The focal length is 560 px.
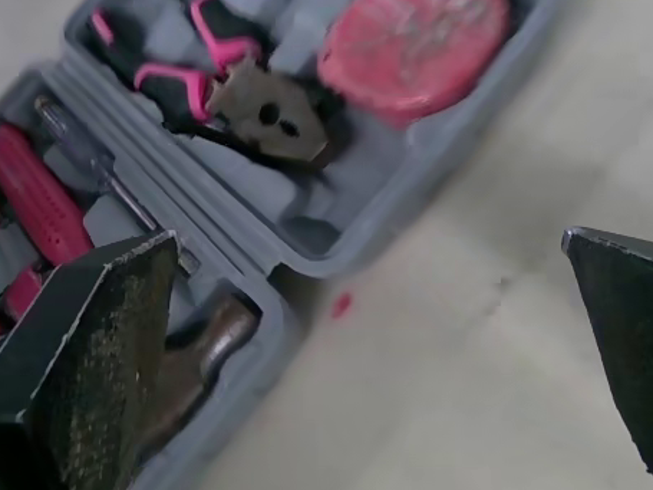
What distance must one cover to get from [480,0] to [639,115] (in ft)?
0.183

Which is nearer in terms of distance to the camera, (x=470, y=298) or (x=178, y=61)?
(x=470, y=298)

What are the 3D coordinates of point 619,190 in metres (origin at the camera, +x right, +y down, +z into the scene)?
(0.080, -0.015, 0.152)

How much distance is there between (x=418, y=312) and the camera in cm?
16.6

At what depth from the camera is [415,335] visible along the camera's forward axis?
16.5 cm

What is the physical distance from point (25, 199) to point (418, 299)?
169 millimetres

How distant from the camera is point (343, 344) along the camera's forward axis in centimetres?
17.3

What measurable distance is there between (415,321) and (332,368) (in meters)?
0.030

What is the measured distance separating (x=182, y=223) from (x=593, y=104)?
13.5 centimetres

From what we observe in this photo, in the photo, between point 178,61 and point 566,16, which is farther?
point 178,61

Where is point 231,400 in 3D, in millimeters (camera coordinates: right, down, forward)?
(-28, 46, 169)

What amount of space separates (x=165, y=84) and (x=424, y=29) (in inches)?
3.98

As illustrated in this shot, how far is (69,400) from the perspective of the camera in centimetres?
6.0

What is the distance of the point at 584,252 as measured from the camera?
0.313 feet

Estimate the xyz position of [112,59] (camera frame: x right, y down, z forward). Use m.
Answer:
(-0.092, -0.079, 0.233)

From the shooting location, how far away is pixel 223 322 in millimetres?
175

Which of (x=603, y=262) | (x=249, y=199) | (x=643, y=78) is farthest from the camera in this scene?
(x=249, y=199)

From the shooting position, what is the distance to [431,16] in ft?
0.549

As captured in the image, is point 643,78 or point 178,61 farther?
point 178,61

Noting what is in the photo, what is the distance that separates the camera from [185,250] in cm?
19.0

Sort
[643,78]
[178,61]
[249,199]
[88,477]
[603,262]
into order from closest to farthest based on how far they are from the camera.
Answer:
[88,477] → [603,262] → [643,78] → [249,199] → [178,61]

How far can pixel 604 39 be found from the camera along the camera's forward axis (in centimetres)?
16.2

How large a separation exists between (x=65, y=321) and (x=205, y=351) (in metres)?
0.115
